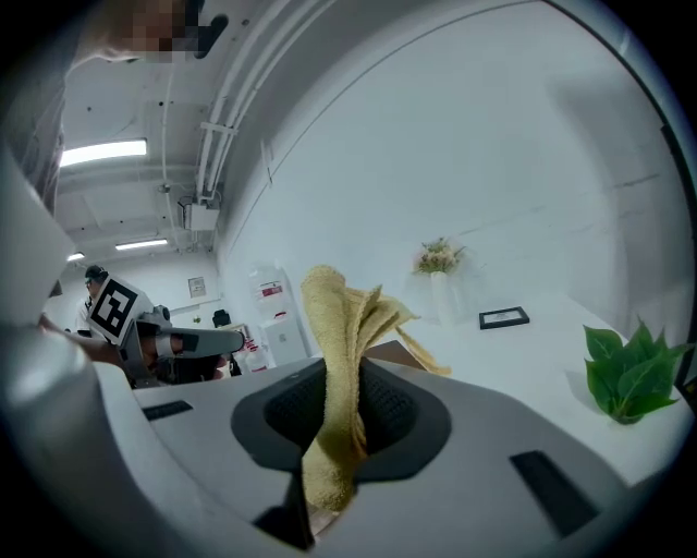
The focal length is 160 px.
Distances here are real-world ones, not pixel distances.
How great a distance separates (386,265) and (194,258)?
5.463 m

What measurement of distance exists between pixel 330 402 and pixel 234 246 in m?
3.145

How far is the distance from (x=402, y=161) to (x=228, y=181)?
331.3cm

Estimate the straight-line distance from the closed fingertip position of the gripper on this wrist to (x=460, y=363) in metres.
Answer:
0.455

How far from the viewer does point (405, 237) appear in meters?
0.690

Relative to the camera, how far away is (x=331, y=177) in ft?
3.025

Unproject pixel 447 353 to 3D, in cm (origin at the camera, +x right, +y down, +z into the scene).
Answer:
(30.7, 24.3, 43.2)

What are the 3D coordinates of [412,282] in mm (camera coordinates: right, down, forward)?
(288, 37, 699)

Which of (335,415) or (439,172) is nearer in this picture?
(335,415)

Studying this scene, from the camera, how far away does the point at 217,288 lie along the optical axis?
4112 mm

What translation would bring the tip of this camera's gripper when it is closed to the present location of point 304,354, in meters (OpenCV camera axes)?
(-0.355, 0.630, 1.193)

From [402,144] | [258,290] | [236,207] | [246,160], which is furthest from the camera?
[236,207]

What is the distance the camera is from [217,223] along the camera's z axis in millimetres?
3211

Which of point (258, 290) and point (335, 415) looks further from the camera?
point (258, 290)

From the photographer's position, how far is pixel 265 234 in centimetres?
162.2

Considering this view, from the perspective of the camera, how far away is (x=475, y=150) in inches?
17.35

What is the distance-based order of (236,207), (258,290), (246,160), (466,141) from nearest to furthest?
(466,141) → (258,290) → (246,160) → (236,207)

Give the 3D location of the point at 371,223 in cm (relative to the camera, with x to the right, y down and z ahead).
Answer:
(12.3, -25.1, 79.2)

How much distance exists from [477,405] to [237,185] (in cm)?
309.0

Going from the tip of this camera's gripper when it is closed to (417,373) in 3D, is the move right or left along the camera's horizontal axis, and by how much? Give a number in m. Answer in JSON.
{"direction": "right", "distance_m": 0.045}

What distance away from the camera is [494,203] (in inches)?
17.42

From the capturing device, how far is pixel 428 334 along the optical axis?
567mm

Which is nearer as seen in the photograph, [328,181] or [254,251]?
[328,181]

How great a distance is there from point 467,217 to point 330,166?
2.708ft

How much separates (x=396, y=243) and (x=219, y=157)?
233.3 centimetres

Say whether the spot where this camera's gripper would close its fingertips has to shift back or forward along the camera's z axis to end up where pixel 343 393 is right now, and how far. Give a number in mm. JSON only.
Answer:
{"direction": "back", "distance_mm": 25}

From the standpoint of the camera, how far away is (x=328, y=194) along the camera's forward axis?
0.960 metres
